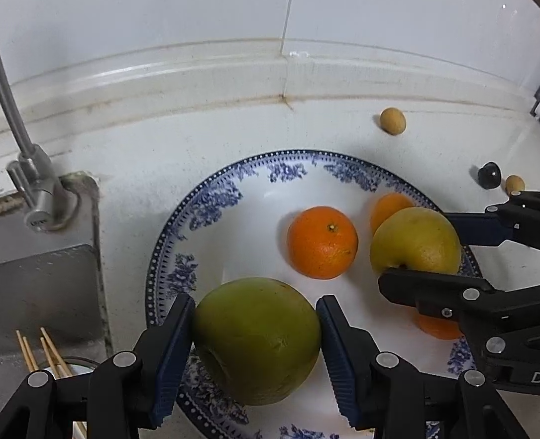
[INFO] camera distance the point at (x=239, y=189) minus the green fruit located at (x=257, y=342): 11.4cm
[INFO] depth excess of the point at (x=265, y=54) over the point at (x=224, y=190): 6.5cm
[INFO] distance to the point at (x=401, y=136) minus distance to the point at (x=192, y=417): 18.4cm
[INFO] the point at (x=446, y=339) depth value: 14.7cm
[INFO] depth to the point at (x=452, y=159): 29.0cm
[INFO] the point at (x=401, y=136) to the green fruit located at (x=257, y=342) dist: 28.1cm
